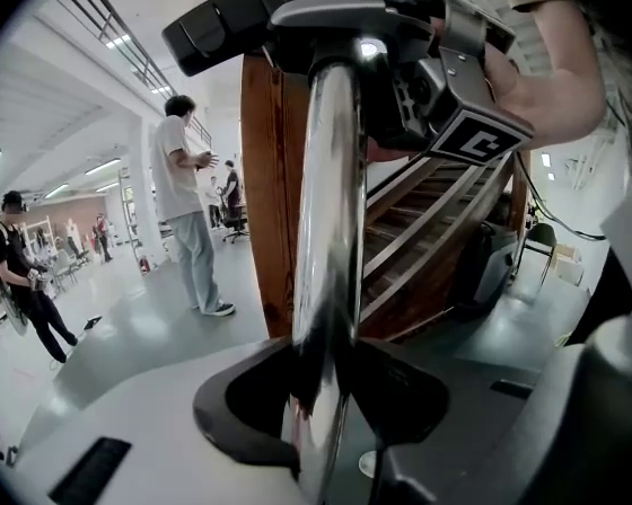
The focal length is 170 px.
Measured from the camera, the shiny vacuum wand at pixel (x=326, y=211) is 7.8 cm away.
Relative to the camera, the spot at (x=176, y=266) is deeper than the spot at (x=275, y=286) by 178.5 cm.
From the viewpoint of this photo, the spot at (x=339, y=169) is 7.7 cm away.
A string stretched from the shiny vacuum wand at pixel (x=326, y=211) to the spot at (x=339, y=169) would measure 2.2 cm.
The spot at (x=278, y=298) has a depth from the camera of 38.2 cm.
